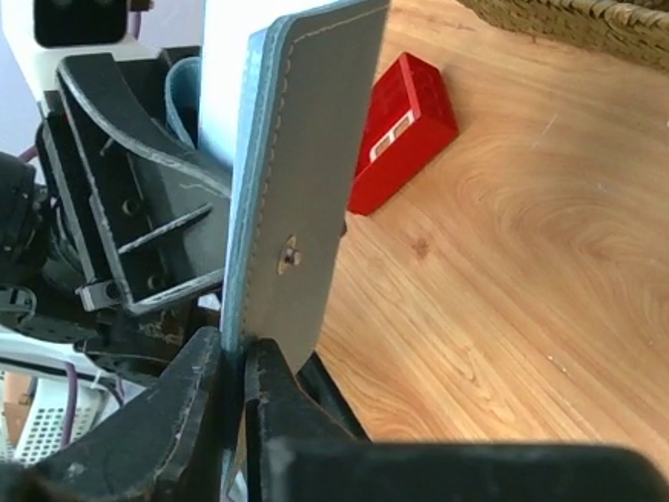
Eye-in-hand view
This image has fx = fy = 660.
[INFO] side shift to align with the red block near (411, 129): 9.9 centimeters to the right
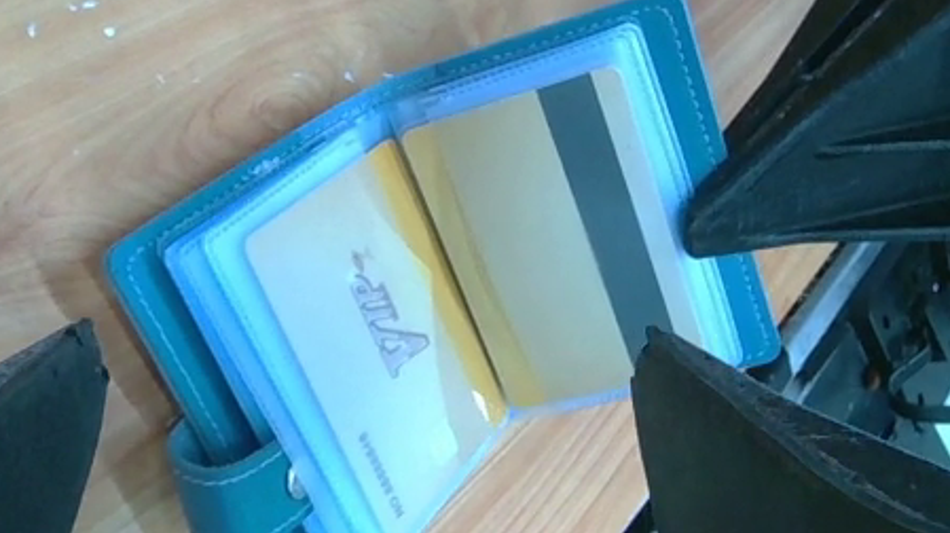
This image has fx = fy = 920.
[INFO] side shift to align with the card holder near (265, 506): 2.2 centimeters to the left
